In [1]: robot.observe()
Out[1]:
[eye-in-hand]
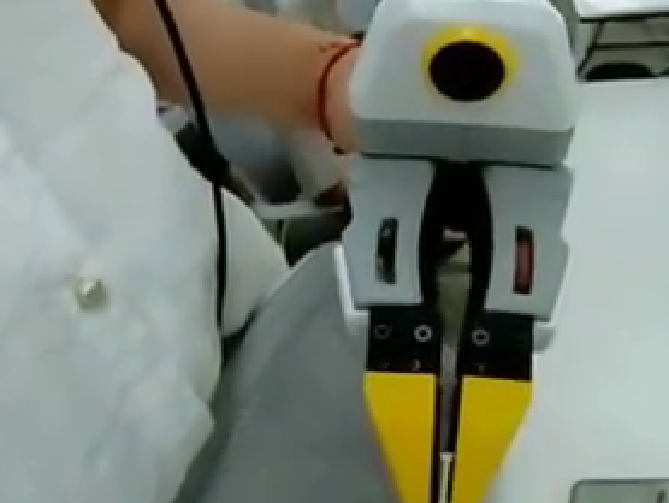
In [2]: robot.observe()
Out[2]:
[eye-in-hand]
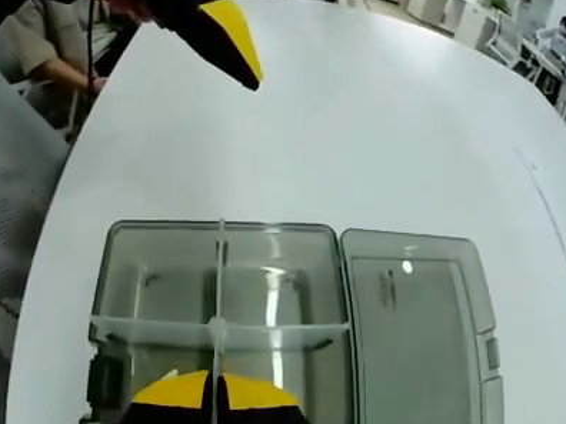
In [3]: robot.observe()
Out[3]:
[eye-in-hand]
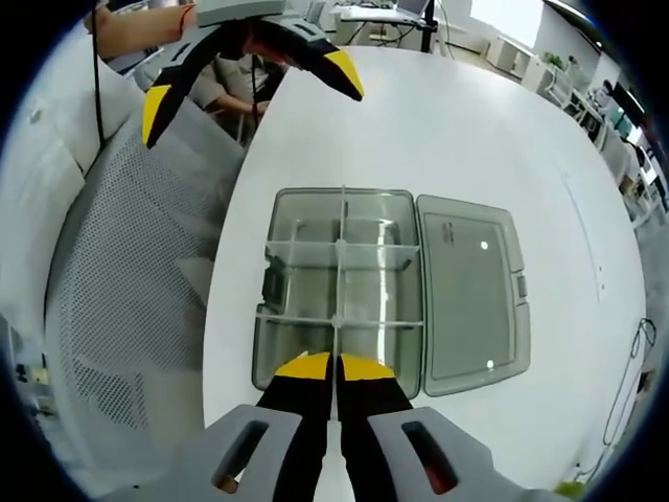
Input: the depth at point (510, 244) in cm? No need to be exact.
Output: about 17 centimetres
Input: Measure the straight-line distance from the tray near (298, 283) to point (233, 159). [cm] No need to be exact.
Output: about 20 centimetres
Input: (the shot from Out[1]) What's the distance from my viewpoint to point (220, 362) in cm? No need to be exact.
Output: about 26 centimetres
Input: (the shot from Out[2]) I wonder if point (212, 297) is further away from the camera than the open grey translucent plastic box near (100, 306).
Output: yes
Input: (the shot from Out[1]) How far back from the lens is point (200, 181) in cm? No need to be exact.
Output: about 26 centimetres
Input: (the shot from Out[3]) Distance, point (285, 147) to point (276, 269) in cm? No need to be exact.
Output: about 18 centimetres
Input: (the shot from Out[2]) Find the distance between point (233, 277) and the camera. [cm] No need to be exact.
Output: about 18 centimetres
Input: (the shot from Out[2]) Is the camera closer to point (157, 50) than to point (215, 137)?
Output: no
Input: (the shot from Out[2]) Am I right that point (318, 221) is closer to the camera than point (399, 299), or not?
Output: no
